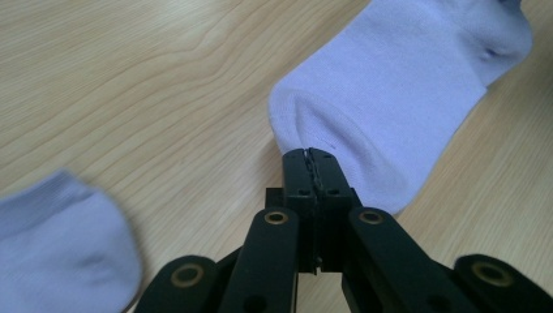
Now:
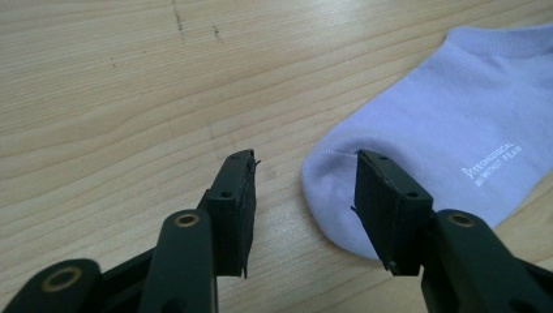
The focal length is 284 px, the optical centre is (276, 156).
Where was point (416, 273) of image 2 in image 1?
on the gripper
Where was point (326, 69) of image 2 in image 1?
out of view
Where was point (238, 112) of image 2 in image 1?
out of view
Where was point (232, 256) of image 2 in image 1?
on the gripper
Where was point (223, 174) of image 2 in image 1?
on the gripper
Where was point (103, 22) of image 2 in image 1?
out of view
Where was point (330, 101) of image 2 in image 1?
out of view
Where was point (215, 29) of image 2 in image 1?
out of view
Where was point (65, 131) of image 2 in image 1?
out of view
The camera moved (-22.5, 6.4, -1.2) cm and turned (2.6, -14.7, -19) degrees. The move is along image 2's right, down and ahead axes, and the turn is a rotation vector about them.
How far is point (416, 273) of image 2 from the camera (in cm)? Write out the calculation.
Same point in image 1: it moves with the camera, so can't triangulate
Estimated depth ~ 7.5 cm
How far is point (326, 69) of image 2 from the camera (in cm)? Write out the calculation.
Same point in image 1: out of view, so can't triangulate
Estimated depth ~ 16.5 cm
